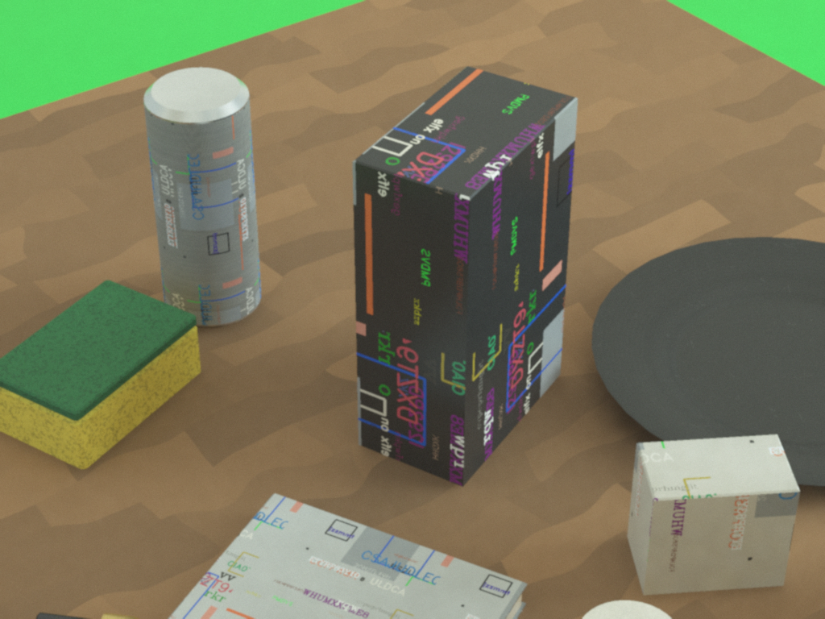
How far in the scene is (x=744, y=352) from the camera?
937 millimetres

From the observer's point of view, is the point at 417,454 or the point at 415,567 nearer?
the point at 415,567

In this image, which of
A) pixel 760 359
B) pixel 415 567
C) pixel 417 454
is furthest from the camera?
pixel 760 359

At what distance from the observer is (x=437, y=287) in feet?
2.615

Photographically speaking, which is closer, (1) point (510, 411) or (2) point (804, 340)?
(1) point (510, 411)

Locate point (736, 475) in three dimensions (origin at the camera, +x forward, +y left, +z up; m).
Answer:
(0.778, -0.142, -0.072)

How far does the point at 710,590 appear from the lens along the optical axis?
80.2 centimetres

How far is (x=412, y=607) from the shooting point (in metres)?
0.776

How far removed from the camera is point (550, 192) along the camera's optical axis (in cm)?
83.7

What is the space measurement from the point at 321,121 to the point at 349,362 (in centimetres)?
25.0

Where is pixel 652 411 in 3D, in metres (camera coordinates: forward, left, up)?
(0.884, -0.119, -0.051)

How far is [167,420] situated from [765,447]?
0.300 meters

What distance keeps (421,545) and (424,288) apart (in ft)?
0.397

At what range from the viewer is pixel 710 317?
3.155 feet

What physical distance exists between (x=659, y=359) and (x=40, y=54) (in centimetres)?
209.2

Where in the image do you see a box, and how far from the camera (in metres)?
(711,514), 0.774 metres

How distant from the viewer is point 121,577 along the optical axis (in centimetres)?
80.9

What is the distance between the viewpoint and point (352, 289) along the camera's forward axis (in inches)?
38.94
